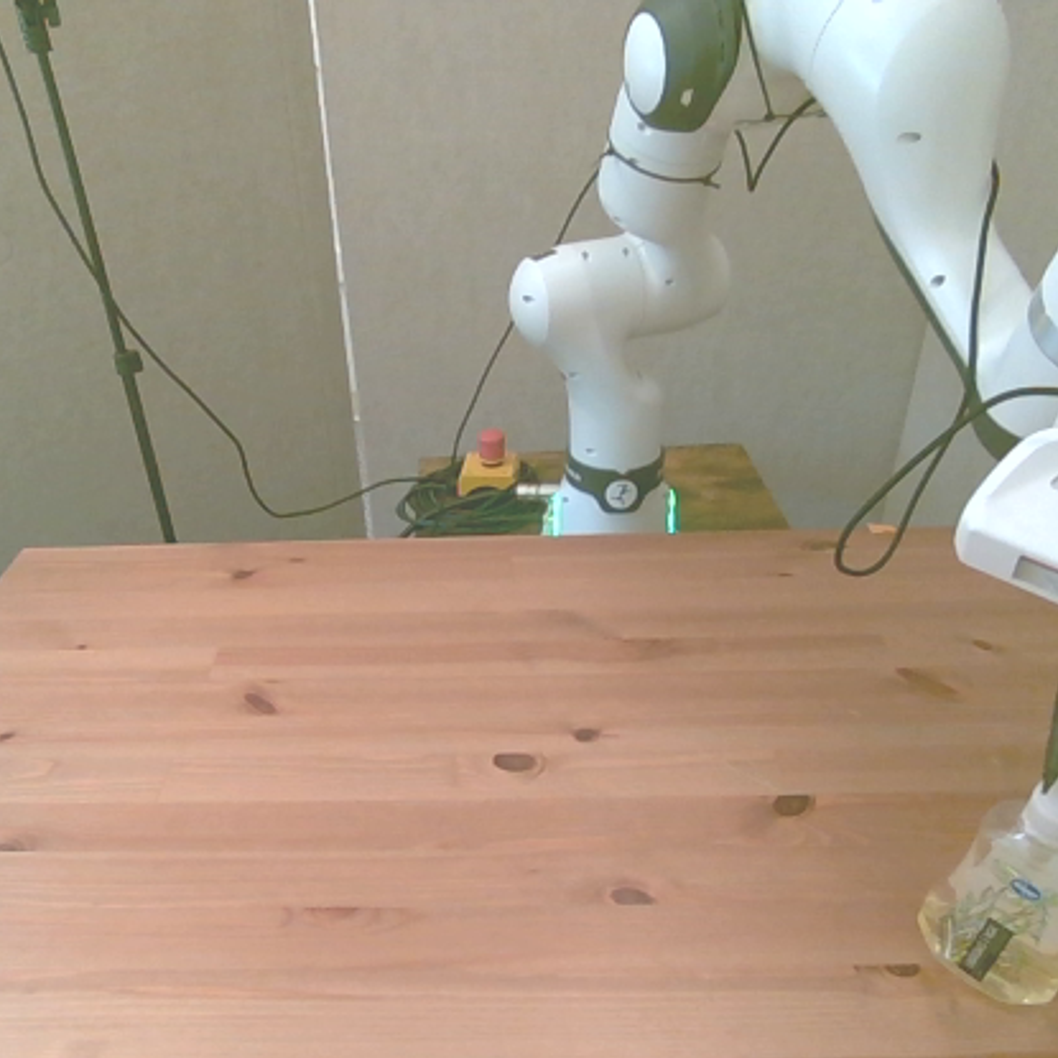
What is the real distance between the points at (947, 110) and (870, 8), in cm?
7.9
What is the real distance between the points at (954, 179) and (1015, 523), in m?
0.29
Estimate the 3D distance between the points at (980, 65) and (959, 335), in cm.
15.8
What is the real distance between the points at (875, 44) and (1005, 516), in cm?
32.6
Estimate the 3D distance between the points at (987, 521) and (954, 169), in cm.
28.5
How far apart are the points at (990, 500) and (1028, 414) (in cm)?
12.4
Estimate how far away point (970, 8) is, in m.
0.60
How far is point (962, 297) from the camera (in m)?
0.65
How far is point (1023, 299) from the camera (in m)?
0.65
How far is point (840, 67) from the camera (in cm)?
64.3
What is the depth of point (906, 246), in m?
0.67
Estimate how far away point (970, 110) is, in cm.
61.9
